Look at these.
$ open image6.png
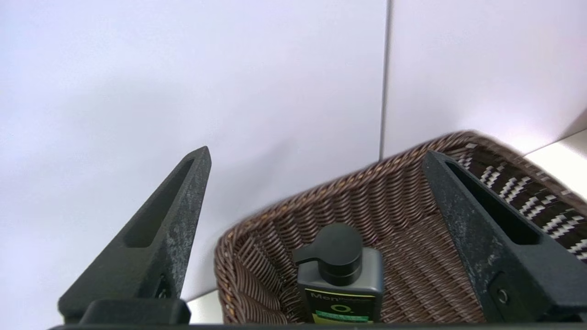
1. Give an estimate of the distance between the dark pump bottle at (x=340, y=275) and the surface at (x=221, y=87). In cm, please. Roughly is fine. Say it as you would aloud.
fifteen centimetres
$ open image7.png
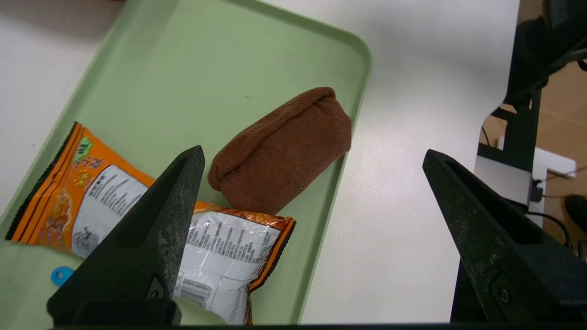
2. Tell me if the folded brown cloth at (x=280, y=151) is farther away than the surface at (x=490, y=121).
no
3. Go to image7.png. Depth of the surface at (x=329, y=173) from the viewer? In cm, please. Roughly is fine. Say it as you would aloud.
thirty centimetres
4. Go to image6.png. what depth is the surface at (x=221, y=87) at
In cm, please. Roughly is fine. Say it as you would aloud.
twenty centimetres
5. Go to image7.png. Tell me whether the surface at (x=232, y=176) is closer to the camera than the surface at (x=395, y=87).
yes
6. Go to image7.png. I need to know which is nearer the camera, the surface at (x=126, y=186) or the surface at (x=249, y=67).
the surface at (x=126, y=186)
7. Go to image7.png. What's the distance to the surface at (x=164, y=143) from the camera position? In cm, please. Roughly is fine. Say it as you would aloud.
twenty-nine centimetres
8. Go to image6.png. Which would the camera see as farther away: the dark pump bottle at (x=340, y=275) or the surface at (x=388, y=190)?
the surface at (x=388, y=190)
